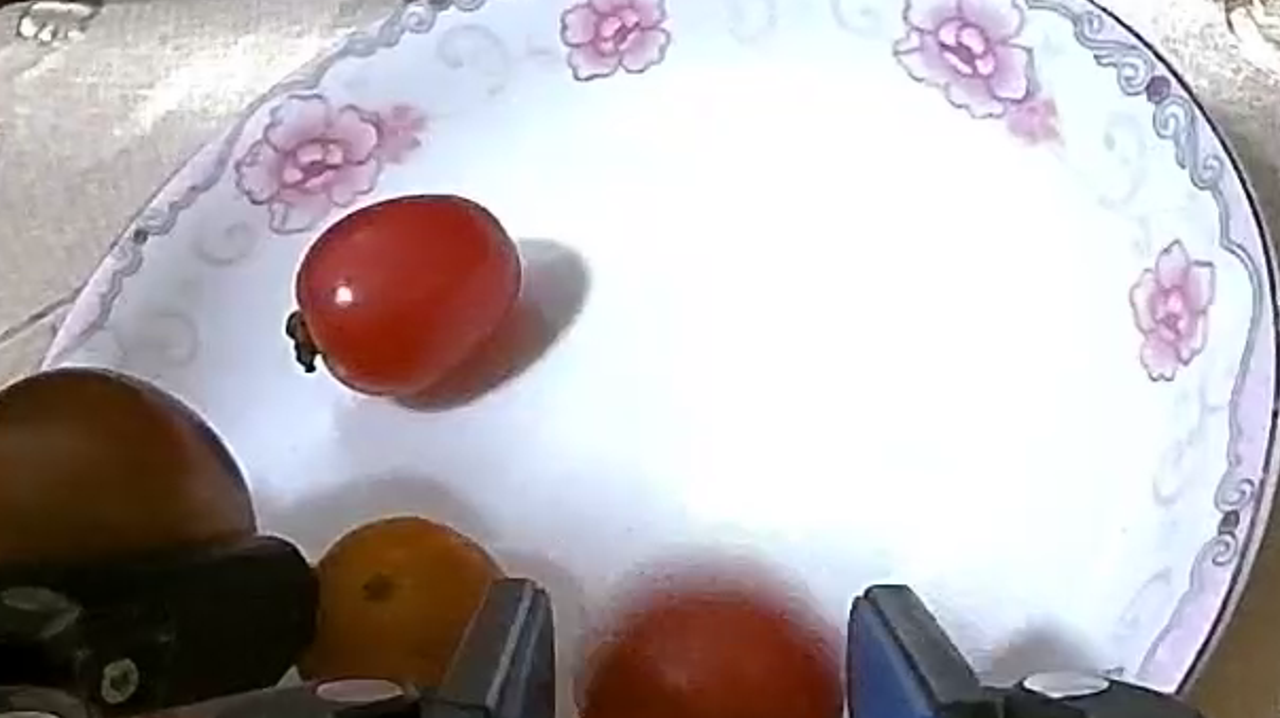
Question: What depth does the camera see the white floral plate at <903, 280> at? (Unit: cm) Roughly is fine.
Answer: approx. 23 centimetres

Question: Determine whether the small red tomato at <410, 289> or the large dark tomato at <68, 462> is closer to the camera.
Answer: the large dark tomato

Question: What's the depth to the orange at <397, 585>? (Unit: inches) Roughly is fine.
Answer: approx. 7 inches

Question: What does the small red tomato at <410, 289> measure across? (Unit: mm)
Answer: approx. 34 millimetres

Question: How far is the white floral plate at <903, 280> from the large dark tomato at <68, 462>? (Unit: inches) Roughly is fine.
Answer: approx. 5 inches

